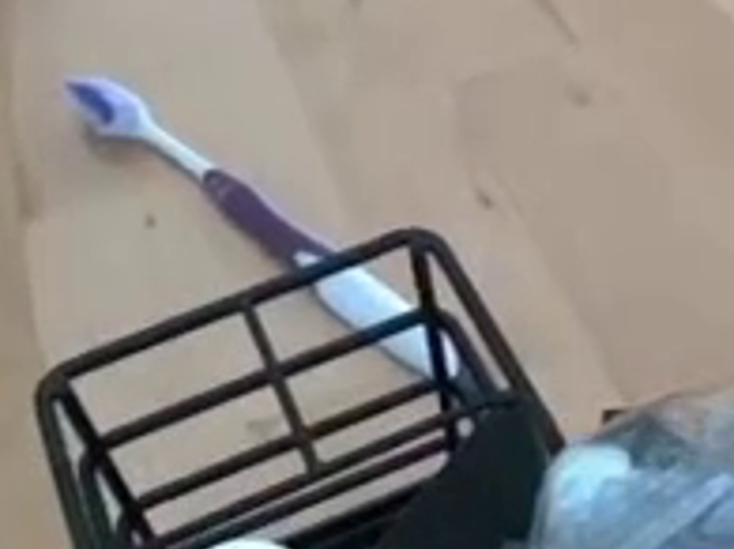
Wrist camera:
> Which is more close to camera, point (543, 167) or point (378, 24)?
point (543, 167)
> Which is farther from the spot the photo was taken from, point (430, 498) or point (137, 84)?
point (137, 84)
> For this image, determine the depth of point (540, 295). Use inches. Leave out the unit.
13.1
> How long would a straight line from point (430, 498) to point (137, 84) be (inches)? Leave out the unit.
13.8
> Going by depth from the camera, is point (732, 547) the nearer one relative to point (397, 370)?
yes
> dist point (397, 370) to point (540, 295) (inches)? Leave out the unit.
1.8
